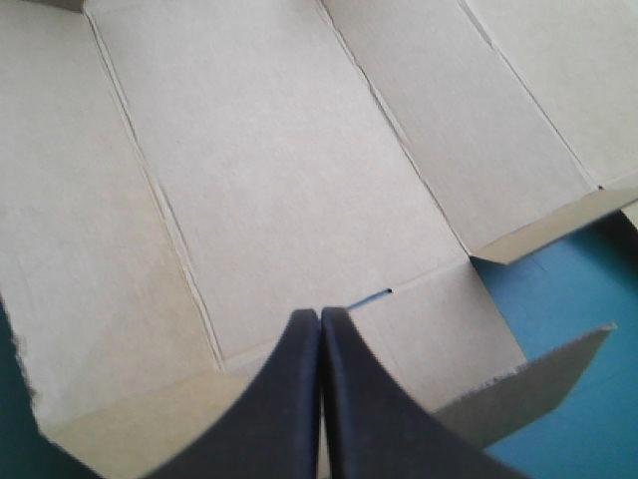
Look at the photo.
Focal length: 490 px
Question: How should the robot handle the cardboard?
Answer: Grip it lightly by the edge of a flap so that it doesn't crush or tear.

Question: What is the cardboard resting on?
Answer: The cardboard is lying on a blue-green surface.

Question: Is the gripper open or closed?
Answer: It looks closed.

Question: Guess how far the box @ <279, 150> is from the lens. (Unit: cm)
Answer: Approx. 35.7 cm

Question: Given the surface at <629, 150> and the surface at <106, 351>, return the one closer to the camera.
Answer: The surface at <106, 351>

